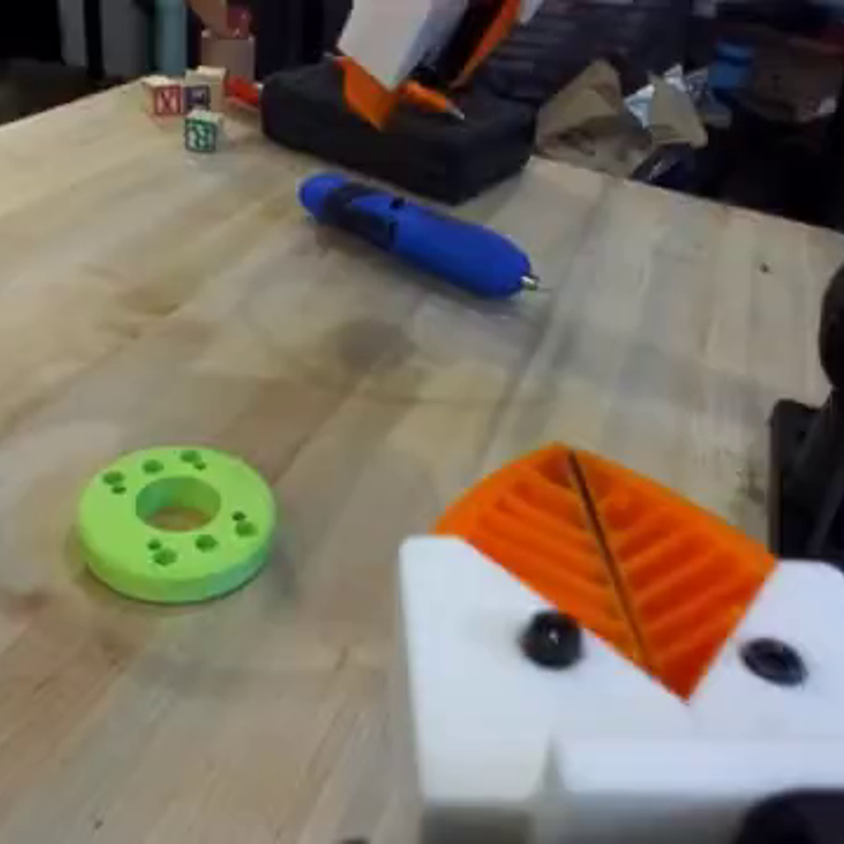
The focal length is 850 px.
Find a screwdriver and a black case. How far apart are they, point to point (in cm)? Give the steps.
Screwdriver: at (451, 247), depth: about 62.3 cm
Black case: at (441, 155), depth: about 75.7 cm
Difference in the image plane: about 11.0 cm
Depth difference = 75.7 - 62.3 = 13.4 cm
Distance = sqrt(difference in the image plane^2 + depth difference^2) = sqrt(11.0^2 + 13.4^2) = 17.3 cm
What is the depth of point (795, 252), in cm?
79.9
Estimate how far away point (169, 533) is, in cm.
39.4
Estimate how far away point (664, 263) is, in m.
0.735
